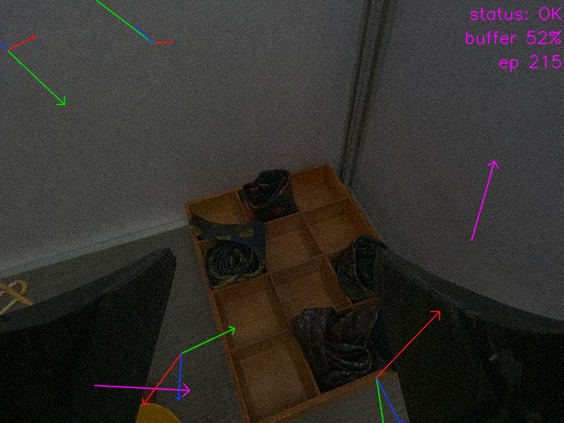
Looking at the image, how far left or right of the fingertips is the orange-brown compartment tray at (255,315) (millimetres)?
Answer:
Just about 29mm left.
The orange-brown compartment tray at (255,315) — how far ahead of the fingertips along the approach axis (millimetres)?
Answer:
About 125mm, forward only.
